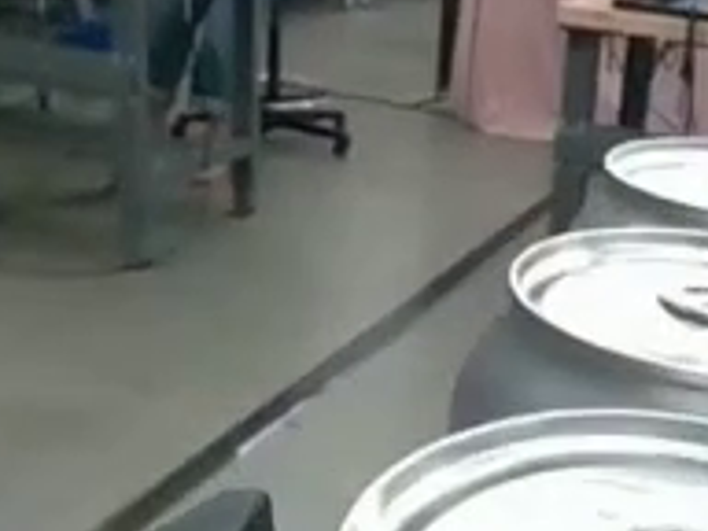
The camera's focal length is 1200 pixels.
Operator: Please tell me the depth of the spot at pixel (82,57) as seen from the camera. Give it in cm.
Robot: 320.7 cm
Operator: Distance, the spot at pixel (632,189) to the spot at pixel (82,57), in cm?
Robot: 312.9 cm
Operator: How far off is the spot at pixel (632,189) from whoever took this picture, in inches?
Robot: 7.9 in
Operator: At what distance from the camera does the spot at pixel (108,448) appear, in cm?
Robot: 235.8 cm
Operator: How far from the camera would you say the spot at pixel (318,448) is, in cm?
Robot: 239.7 cm
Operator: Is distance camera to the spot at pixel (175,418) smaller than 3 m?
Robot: Yes
